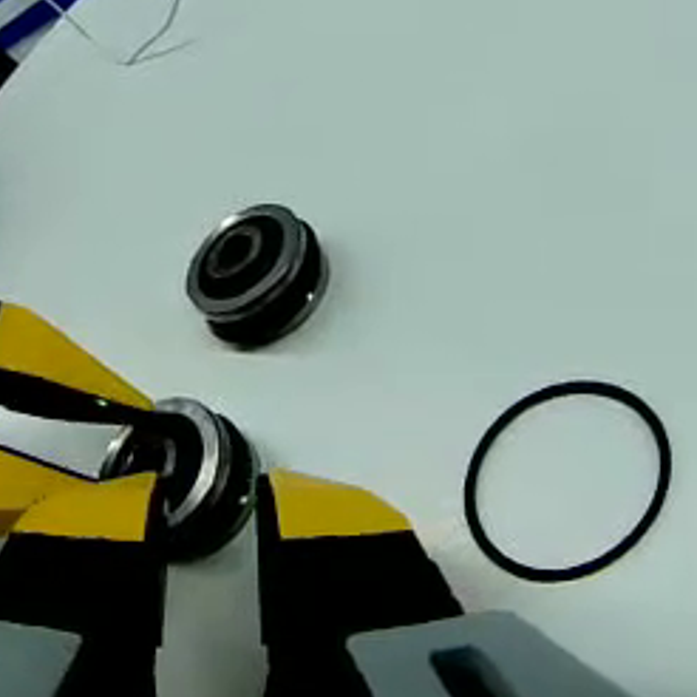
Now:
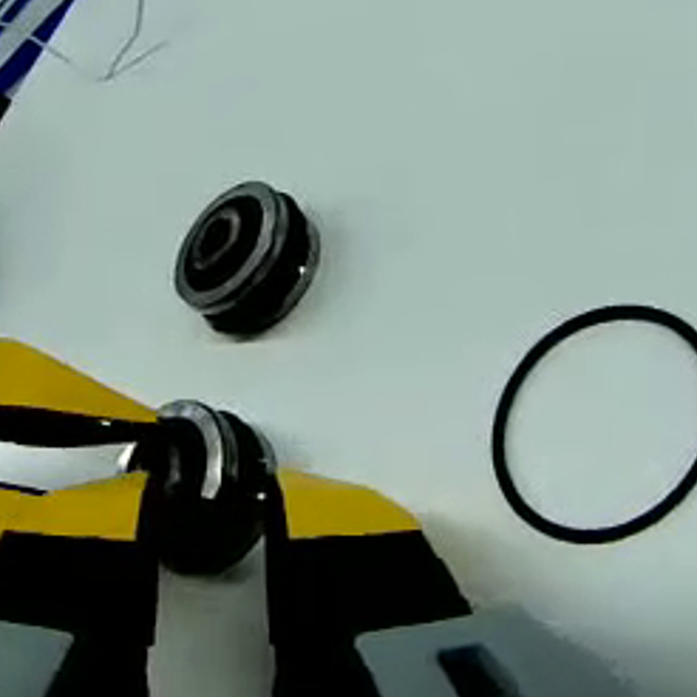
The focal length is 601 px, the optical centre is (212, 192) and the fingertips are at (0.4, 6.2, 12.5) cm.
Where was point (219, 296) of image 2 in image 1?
[230, 307]
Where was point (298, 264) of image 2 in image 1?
[308, 291]
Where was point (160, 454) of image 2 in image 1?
[155, 444]
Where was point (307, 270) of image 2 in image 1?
[315, 297]
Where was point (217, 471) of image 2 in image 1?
[212, 470]
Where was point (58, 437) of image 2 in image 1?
[51, 409]
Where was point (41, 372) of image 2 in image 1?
[45, 343]
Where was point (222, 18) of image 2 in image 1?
[257, 31]
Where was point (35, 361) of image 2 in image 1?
[42, 331]
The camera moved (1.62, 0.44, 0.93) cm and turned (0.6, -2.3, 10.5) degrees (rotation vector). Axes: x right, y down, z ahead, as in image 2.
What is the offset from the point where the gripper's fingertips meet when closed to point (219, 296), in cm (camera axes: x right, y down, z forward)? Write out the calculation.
Match in image 1: (230, 307)
Lens distortion: small
Without the rotation = (230, 307) rotated by (-0.6, 2.3, -10.5) degrees = (275, 306)
Disparity in x = 275 - 219 = 56 px
Pixels from centre = 275 - 212 = 63 px
Depth = (focal length * move right - pixels from centre * move ahead) / disparity = (601 * 1.62 - 63 * 0.93) / 56 = (973.62 - 58.59) / 56 = 915.03 / 56 = 16.3 cm
Right of the camera = (x - centre x) * depth / focal length = (219 - 212) * 16.3 / 601 = 0.2 cm
Down from the camera = (y - centre y) * depth / focal length = (296 - 192) * 16.3 / 601 = 2.8 cm
From the fingertips = (right, down, depth) - fingertips = (0.2, 2.8, 16.3) - (0.4, 6.2, 12.5) = (-0.2, -3.4, 3.8) cm
Is that point where the fingertips would close? no
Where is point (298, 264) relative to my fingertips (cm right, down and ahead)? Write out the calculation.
Match in image 1: (308, 291)
Lens distortion: small
Without the rotation = (308, 291) rotated by (-0.6, 2.3, -10.5) degrees = (350, 277)
Disparity in x = 350 - 298 = 52 px
Pixels from centre = 350 - 212 = 138 px
Depth = (focal length * move right - pixels from centre * move ahead) / disparity = (601 * 1.62 - 138 * 0.93) / 52 = (973.62 - 128.34) / 52 = 845.28 / 52 = 16.3 cm
Right of the camera = (x - centre x) * depth / focal length = (298 - 212) * 16.3 / 601 = 2.3 cm
Down from the camera = (y - centre y) * depth / focal length = (264 - 192) * 16.3 / 601 = 2.0 cm
From the fingertips = (right, down, depth) - fingertips = (2.3, 2.0, 16.3) - (0.4, 6.2, 12.5) = (1.9, -4.2, 3.8) cm
Is that point where the fingertips would close? no
